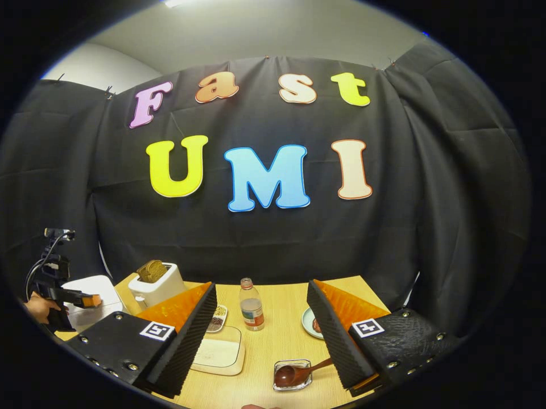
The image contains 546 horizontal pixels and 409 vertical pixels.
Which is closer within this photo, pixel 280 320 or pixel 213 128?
pixel 280 320

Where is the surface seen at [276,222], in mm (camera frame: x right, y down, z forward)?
(13, 83, 747)

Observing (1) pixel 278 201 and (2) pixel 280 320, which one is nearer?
(2) pixel 280 320

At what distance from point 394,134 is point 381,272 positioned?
0.80 m

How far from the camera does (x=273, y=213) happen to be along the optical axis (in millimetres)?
746

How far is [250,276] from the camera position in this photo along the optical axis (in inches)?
29.36

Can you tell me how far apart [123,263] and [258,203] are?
812 millimetres

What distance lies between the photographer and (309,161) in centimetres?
75.5

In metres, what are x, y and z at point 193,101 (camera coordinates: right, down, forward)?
(-0.388, -0.593, 0.724)

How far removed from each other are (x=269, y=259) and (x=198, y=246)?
12.46 inches

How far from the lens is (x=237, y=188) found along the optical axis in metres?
0.73

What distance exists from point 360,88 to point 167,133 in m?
1.10

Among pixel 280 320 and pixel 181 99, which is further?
pixel 181 99

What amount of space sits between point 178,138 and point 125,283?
2.714ft

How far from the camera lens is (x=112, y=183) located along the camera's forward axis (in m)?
0.67

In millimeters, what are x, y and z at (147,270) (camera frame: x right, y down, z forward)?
(-390, 234, 439)

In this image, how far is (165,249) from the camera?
28.22 inches

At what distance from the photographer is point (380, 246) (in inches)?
29.44

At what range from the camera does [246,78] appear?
745 millimetres

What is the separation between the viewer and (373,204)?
76.3cm

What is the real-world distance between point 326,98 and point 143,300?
122.2 centimetres
